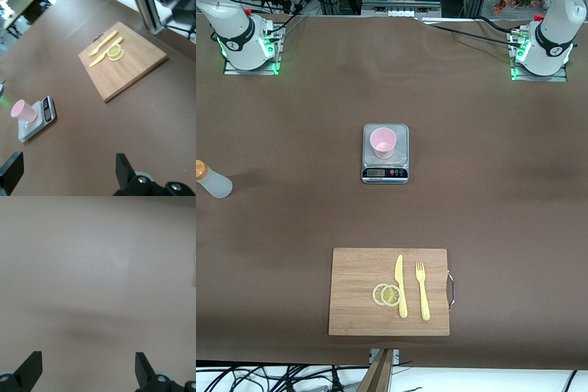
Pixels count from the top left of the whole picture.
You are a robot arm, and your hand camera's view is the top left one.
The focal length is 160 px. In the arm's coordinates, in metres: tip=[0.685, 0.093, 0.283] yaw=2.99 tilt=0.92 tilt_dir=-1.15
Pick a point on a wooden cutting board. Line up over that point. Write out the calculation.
Wooden cutting board: at (133, 69)
Going straight down, the gripper lands at: (148, 183)
Gap right in the picture: about 0.037 m (measured in the arm's xy plane; from this camera angle, the point appears left of the landing spot)
Gap up in the picture: about 0.329 m
Picture right, in the arm's axes = (cos(yaw), sin(yaw)) = (cos(2.99), sin(2.99)) = (-0.989, 0.151)
Picture up, in the arm's axes = (-sin(yaw), cos(yaw)) = (-0.151, -0.989)
Move = gap right * picture right + gap up * picture up = 0.037 * (-0.989, 0.151) + 0.329 * (-0.151, -0.989) = (-0.086, -0.320) m
Goal = tip + move = (0.685, 0.093) + (-0.086, -0.320) = (0.599, -0.227) m
Distance to move = sqrt((-0.086)^2 + (-0.320)^2) = 0.331 m
Lined up before moving (within 0.02 m)? 0.331 >= 0.02, so no
